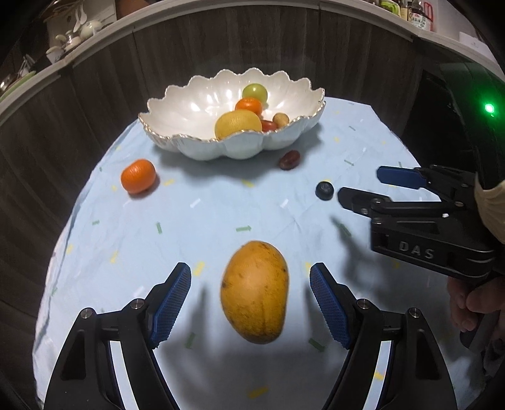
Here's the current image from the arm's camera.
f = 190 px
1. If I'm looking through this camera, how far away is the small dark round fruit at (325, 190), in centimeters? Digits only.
19.8
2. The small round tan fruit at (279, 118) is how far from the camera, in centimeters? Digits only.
26.2
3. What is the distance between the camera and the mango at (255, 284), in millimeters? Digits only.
121
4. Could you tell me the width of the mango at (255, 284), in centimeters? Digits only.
4.6
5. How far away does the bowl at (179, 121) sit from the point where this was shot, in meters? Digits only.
0.300
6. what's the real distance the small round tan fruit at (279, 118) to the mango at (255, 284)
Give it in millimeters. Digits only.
238
